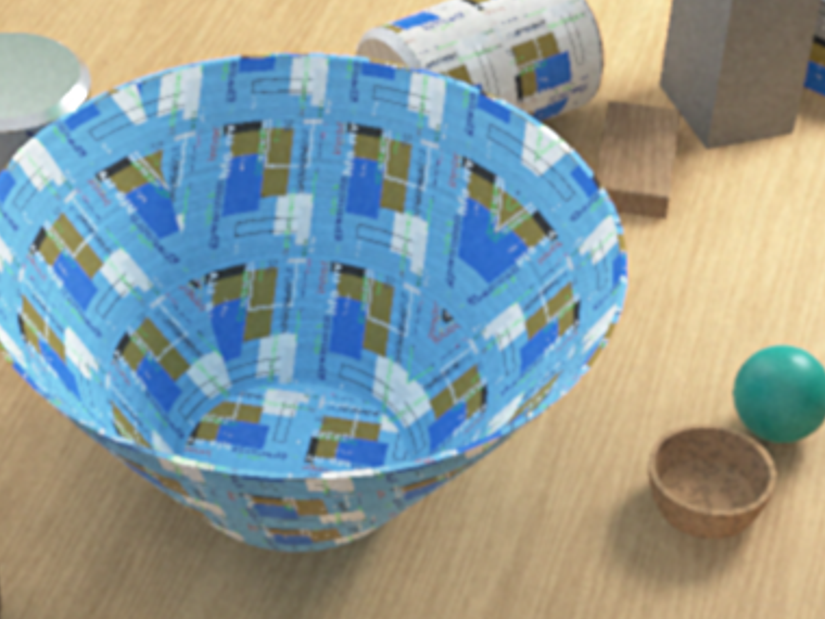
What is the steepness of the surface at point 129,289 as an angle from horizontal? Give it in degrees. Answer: 58
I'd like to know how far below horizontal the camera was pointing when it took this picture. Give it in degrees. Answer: 42
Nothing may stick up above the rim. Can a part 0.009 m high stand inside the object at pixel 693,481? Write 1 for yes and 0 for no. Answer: 1
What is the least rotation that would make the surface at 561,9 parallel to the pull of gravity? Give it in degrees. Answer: 63
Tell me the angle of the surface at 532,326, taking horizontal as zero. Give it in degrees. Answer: 58
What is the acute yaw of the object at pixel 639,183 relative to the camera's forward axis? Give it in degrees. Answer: 7
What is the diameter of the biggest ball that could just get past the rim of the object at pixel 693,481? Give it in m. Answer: 0.048
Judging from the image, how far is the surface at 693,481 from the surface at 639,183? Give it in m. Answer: 0.191
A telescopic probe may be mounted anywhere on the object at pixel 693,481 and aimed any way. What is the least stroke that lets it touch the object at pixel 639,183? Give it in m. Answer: 0.162
